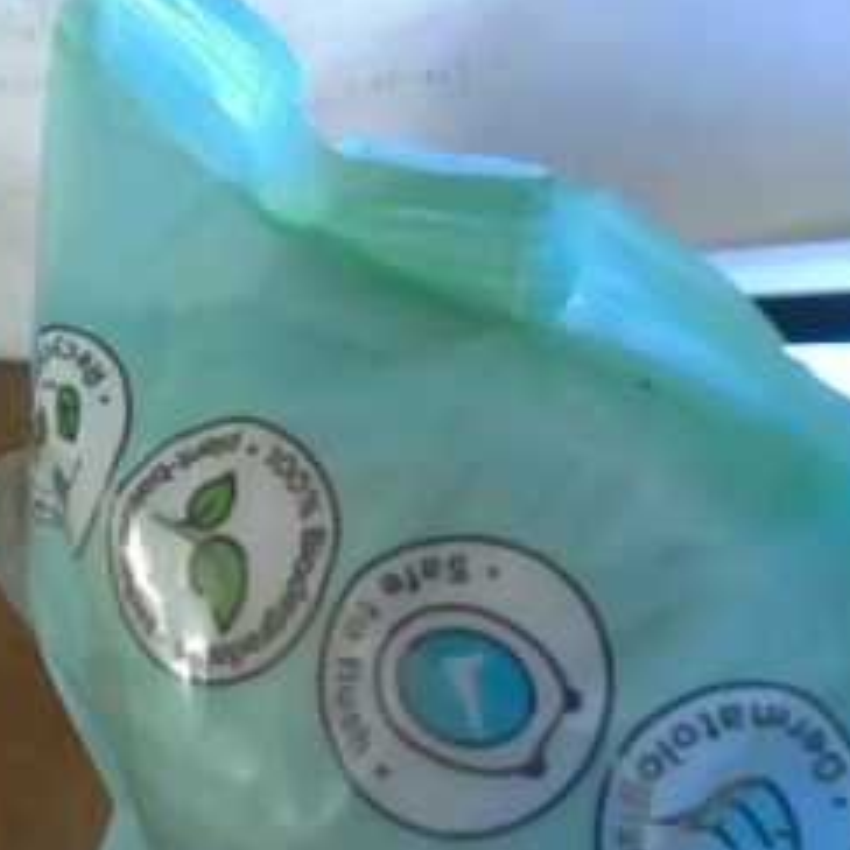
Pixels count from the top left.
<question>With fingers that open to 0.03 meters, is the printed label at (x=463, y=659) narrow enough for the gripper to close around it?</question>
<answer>Yep</answer>
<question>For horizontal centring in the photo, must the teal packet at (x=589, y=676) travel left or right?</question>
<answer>left</answer>
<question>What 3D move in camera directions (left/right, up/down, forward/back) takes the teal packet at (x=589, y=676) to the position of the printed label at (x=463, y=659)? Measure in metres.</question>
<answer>left: 0.007, up: 0.001 and forward: 0.000</answer>
